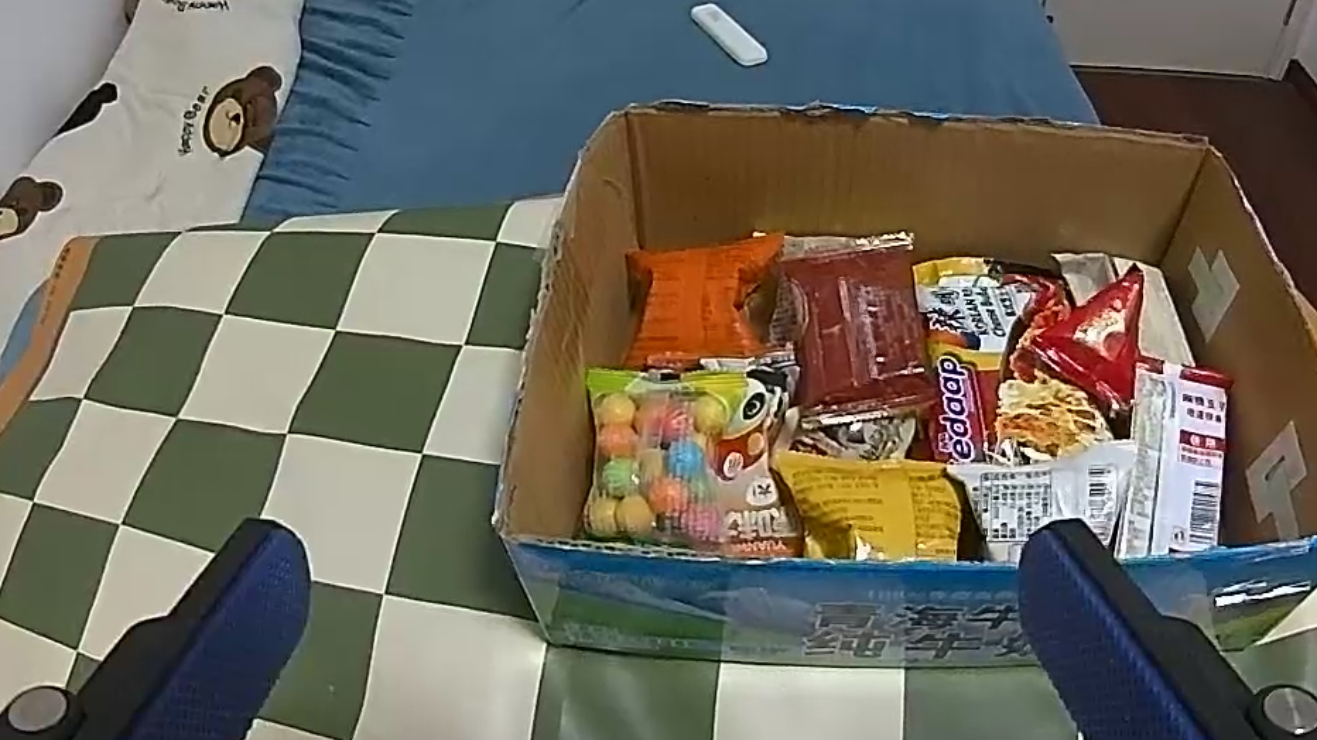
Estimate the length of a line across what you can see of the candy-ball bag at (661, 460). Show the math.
Real span: about 7.6 cm
Edge pixels: (592, 460), (770, 460)
Span in pixels = 770 - 592 = 178 px
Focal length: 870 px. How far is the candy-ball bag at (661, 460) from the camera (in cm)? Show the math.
Distance = focal length * real span / span in pixels = 870 * 7.6 / 178 = 37.1 cm
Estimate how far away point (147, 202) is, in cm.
99.1
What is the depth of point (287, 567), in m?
0.099
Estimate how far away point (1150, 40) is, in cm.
186.1
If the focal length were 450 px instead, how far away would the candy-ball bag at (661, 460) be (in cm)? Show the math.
Distance = focal length * real span / span in pixels = 450 * 7.6 / 178 = 19.2 cm
